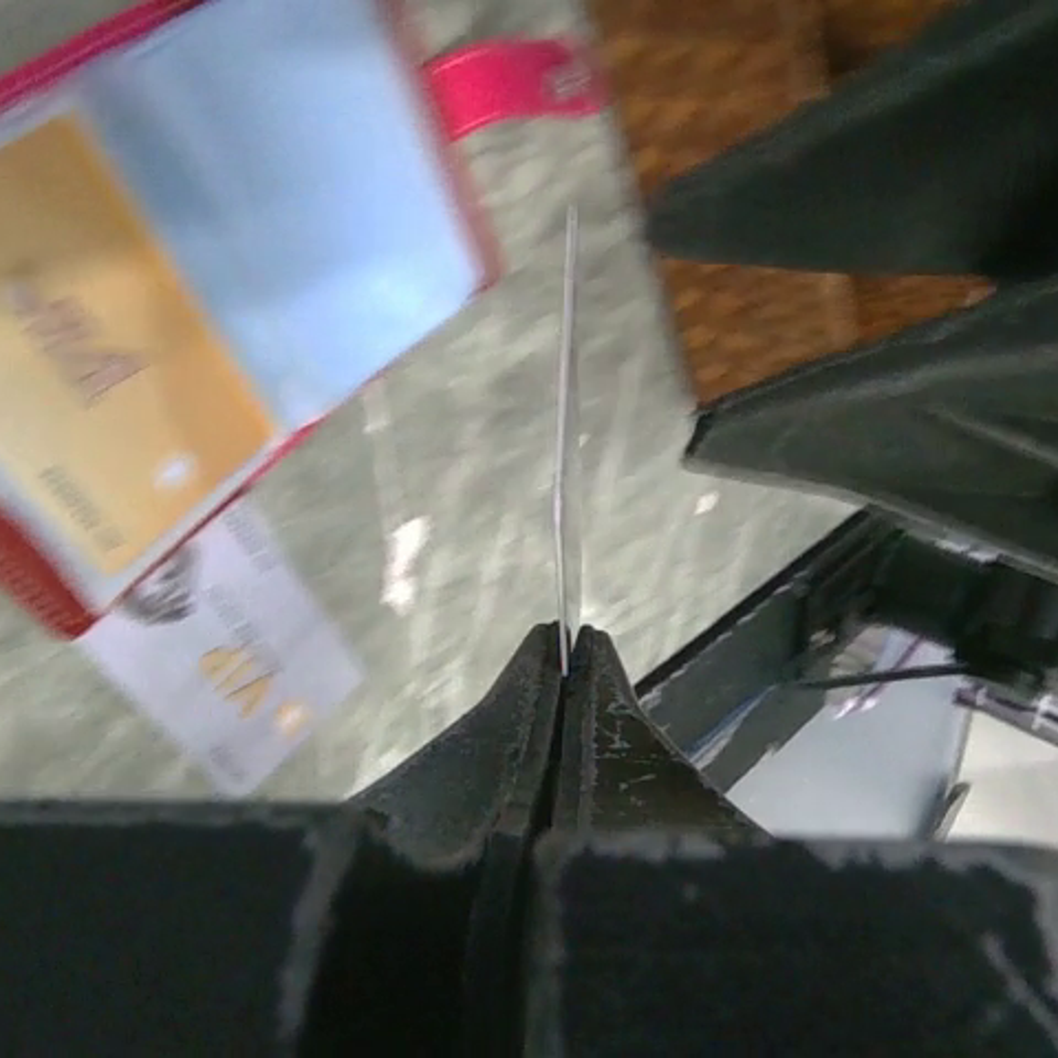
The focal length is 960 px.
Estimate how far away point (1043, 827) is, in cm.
117.6
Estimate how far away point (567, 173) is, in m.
0.311
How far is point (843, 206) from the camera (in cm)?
17.0
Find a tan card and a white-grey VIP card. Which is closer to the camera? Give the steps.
Tan card: pixel (9, 276), depth ≈ 18.6 cm
White-grey VIP card: pixel (217, 644), depth ≈ 26.3 cm
Comparison: 18.6 < 26.3
Closer to the camera: tan card
